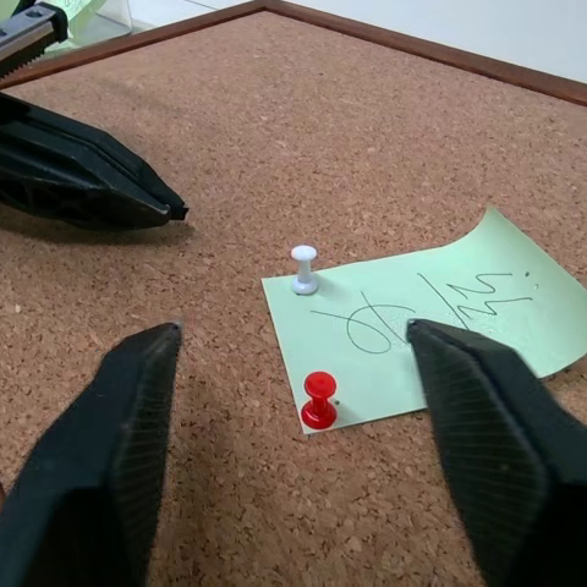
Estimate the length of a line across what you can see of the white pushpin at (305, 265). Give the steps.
Physical span ≈ 1.4 cm
Endpoints: (305, 245), (305, 294)
Span in the image = 294 − 245 = 49 px
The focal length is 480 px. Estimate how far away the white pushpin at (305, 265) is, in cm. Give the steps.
Depth = focal length × physical span ÷ span in the image = 480 × 1.4 ÷ 49 = 13.7 cm
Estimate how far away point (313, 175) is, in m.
0.18
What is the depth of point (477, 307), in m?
0.13
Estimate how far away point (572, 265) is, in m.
0.14
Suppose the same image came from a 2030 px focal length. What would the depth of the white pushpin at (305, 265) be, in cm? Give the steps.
Depth = focal length × physical span ÷ span in the image = 2030 × 1.4 ÷ 49 = 58.0 cm
